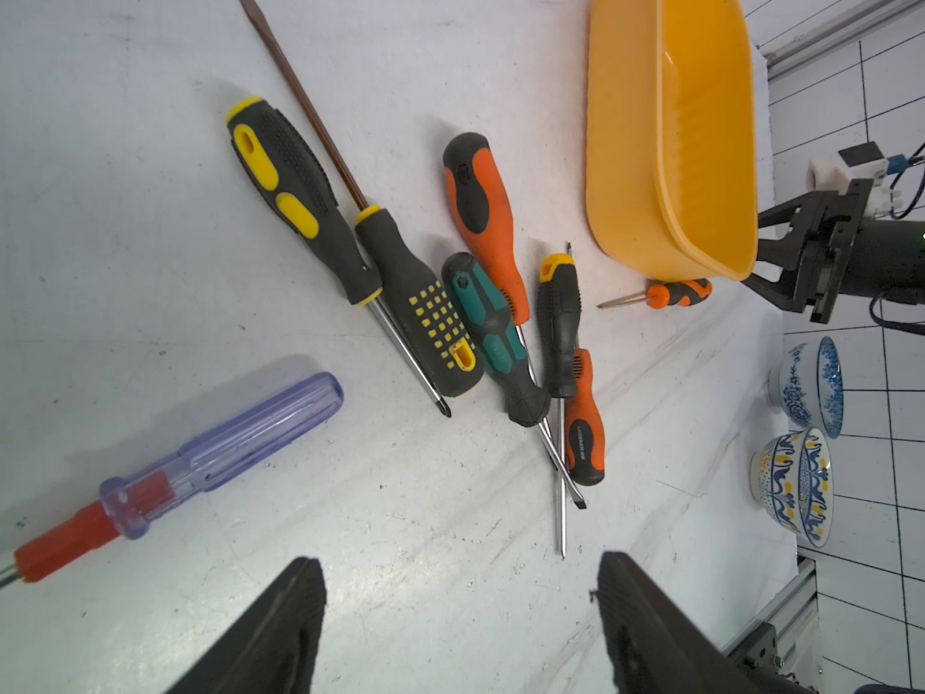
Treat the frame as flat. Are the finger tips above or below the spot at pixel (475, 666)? The finger tips appear above the spot at pixel (475, 666) in the frame.
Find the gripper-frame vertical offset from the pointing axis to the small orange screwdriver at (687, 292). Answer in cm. Move 2.7 centimetres down.
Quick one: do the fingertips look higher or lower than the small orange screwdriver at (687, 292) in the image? The fingertips are lower in the image.
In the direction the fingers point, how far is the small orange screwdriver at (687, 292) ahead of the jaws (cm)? 26.4 centimetres more.
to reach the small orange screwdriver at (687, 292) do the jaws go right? yes
